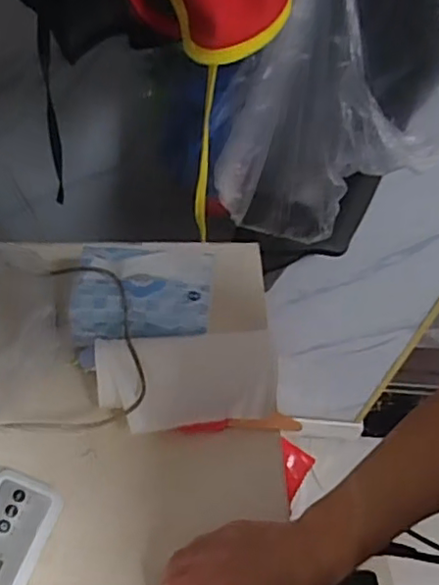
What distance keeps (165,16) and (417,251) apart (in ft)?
2.121

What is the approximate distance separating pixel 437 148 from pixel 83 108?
0.393 m

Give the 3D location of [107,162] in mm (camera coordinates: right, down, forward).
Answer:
(-153, -173, 831)

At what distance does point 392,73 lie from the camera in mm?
696

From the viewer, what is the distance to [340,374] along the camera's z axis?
4.279 feet

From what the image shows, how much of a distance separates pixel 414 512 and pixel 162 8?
1.381ft

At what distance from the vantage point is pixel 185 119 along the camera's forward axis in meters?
0.654

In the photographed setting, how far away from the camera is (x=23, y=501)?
1.700ft

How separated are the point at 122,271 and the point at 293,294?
51.8 cm

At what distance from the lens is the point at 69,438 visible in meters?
0.569

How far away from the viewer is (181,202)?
919 millimetres

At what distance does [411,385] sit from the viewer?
1.661m

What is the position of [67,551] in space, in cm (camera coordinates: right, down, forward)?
(-13.6, 23.2, 51.2)

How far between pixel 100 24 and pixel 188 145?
8.41 inches

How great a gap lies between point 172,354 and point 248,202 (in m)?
0.196

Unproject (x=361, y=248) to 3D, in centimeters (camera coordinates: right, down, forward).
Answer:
(21.6, -6.4, 100.3)

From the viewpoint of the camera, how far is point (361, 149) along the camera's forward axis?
0.652m

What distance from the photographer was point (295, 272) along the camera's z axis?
3.386 feet
